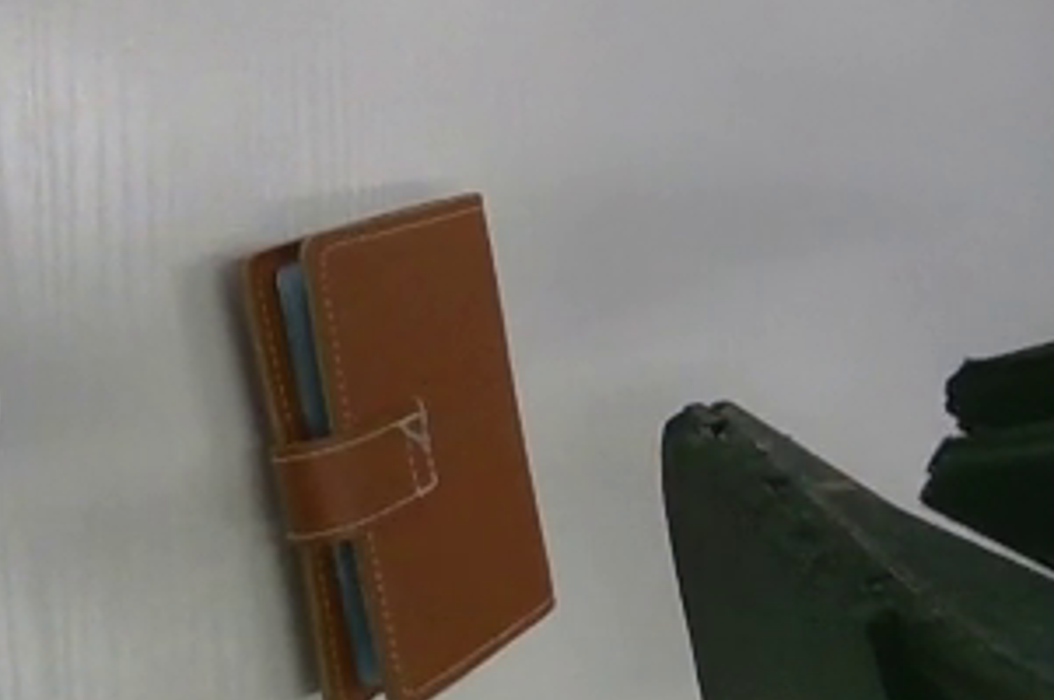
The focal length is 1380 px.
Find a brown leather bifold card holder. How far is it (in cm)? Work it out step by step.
Pixel: (383, 358)
Edge pixels: (358, 226), (440, 688)
Span in pixels = sqrt((440 - 358)^2 + (688 - 226)^2) = 469 px
Physical span: about 10.3 cm
Distance from the camera = focal length * physical span / span in pixels = 1380 * 10.3 / 469 = 30.3 cm
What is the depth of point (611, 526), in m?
0.387
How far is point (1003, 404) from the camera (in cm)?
24.6
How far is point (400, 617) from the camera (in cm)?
29.4
